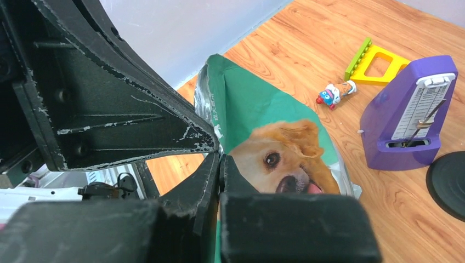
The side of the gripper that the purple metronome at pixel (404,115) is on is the right.
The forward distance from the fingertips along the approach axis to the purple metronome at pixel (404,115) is 13 cm.
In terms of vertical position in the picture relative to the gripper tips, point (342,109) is further up.
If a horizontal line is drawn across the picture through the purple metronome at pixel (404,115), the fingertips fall below it.
